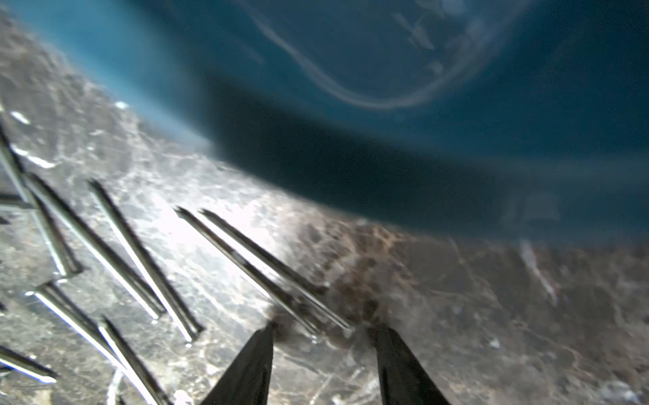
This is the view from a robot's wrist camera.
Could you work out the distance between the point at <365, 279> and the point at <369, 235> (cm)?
1.7 cm

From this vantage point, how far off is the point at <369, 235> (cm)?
8.6 cm

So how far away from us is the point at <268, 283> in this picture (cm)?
9.4 cm

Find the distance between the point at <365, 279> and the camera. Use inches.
3.6 in

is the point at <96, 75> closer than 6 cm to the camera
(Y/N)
N

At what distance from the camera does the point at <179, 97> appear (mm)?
79 mm

